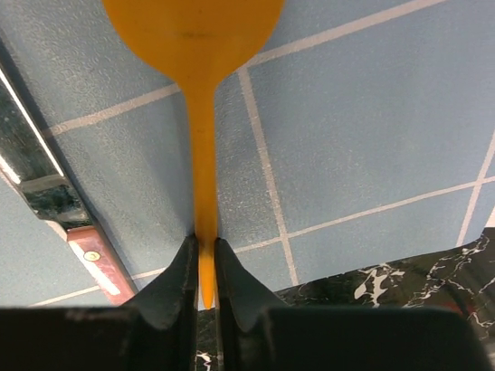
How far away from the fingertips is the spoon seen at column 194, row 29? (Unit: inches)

4

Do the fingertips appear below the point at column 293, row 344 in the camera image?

no

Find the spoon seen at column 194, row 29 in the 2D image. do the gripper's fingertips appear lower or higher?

lower

